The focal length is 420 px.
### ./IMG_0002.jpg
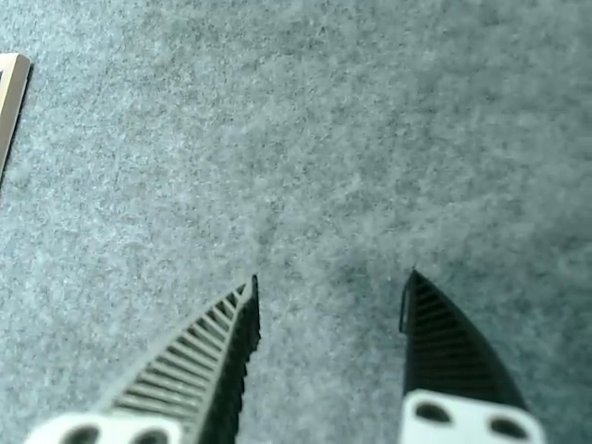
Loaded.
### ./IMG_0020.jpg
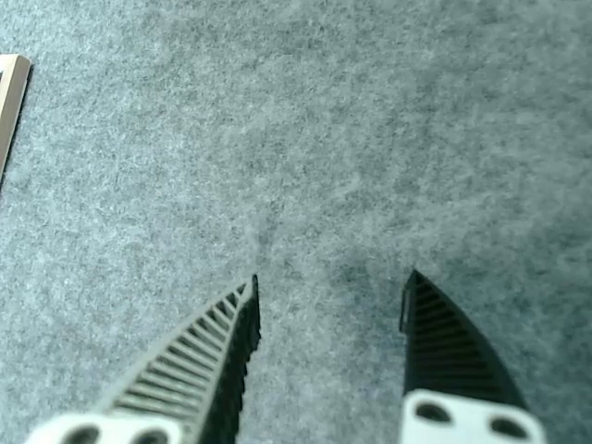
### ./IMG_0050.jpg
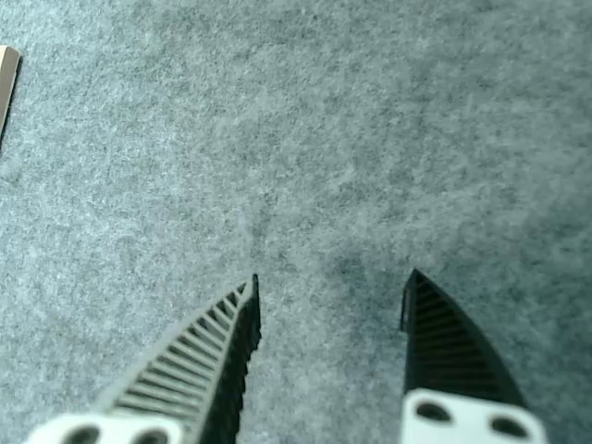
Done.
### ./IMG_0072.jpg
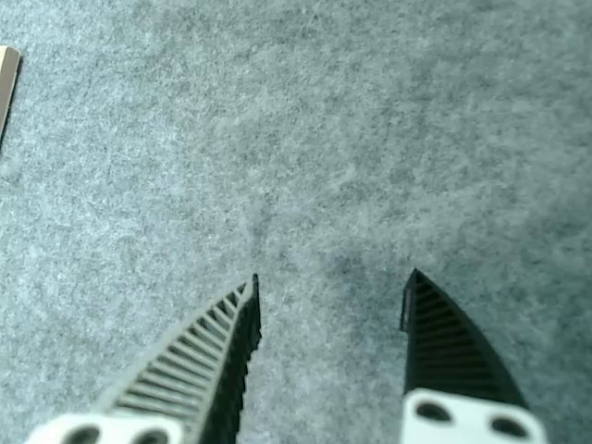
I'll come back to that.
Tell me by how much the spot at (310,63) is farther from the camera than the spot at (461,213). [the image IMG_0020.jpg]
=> 3 cm
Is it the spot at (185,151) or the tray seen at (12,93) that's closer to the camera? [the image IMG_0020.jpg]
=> the spot at (185,151)
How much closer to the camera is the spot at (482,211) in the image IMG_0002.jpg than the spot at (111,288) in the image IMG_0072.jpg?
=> 6 cm
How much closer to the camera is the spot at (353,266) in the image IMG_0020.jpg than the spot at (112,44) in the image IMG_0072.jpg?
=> 7 cm
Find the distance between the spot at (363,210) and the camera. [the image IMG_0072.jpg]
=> 15 cm
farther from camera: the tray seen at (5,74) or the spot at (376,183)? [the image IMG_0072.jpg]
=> the tray seen at (5,74)
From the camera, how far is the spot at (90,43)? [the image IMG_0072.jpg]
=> 22 cm
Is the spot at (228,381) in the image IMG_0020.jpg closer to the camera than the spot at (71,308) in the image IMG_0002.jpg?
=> yep
